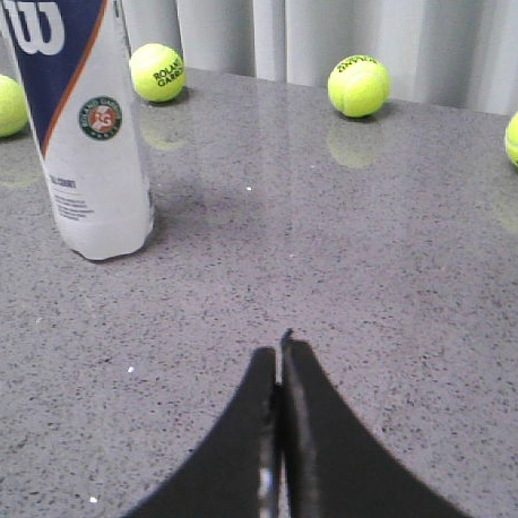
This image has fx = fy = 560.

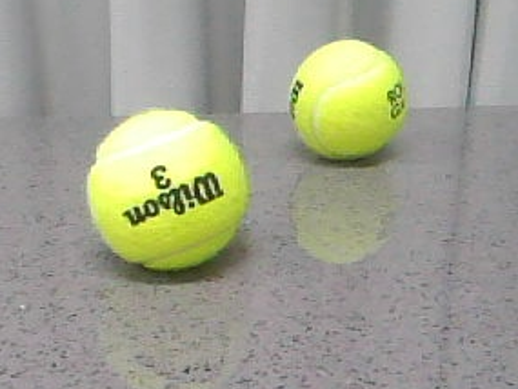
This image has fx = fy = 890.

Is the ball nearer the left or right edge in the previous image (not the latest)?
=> right
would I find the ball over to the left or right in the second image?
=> left
